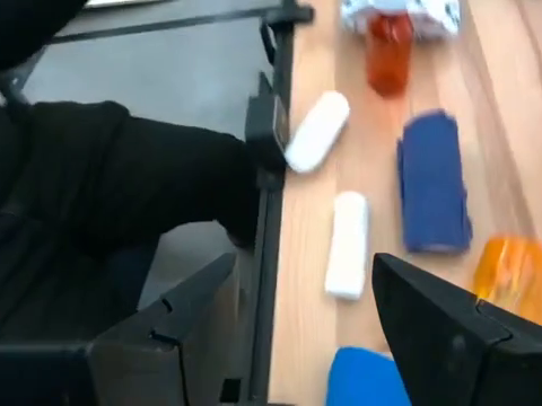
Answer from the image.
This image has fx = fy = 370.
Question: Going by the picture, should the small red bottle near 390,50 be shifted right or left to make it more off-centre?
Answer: right

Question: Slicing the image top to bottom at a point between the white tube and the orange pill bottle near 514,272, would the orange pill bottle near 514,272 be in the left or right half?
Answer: right

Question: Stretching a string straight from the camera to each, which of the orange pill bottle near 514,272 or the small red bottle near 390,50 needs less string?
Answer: the orange pill bottle

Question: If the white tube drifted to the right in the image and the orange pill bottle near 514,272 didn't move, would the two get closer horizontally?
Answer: yes

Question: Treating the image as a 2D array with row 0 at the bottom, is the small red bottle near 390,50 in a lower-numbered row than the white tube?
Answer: no

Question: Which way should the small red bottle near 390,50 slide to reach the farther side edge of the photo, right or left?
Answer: left

